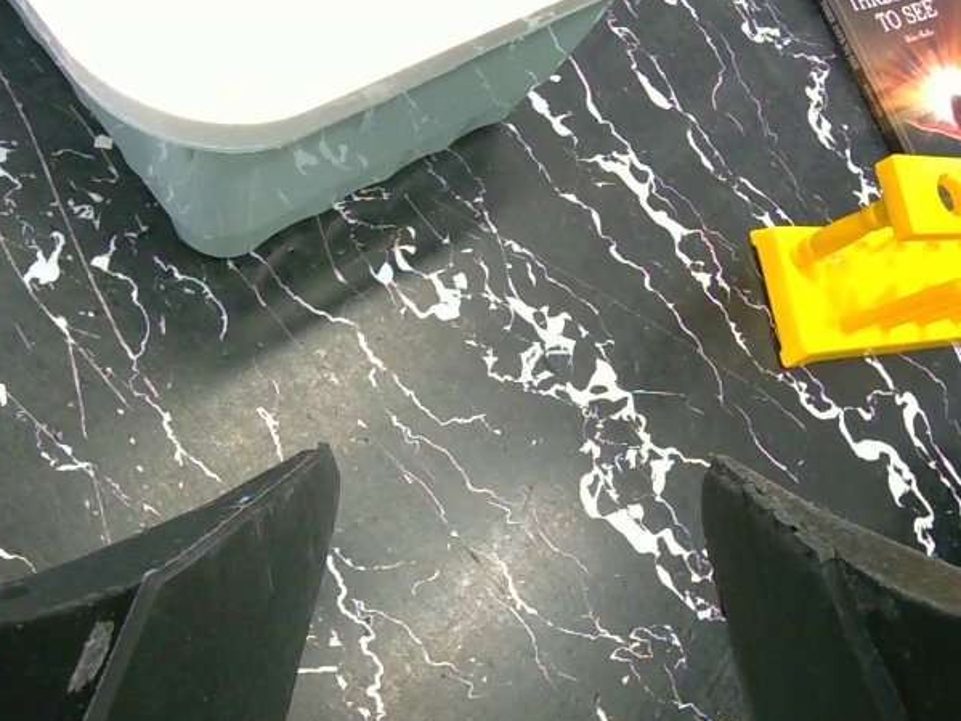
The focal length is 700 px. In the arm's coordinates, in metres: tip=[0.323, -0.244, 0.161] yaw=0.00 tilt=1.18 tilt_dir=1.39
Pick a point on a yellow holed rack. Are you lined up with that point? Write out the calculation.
Yellow holed rack: pixel (899, 280)
Where the gripper would land, going straight down: (373, 519)
Gap right in the image ≈ 0.277 m
Gap up in the image ≈ 0.136 m
Image right, in the arm's axes = (cos(yaw), sin(yaw)) = (cos(0.00), sin(0.00)) = (1.000, 0.000)
Image up, in the arm's axes = (-sin(yaw), cos(yaw)) = (0.000, 1.000)
Move = gap right · image right + gap up · image up = 0.277 · (1.000, 0.000) + 0.136 · (0.000, 1.000) = (0.277, 0.136) m
Goal = tip + move = (0.323, -0.244) + (0.277, 0.136) = (0.600, -0.108) m
Distance to move = √(0.277² + 0.136²) = 0.309 m
Lined up (within 0.02 m)? 0.309 ≥ 0.02, so no
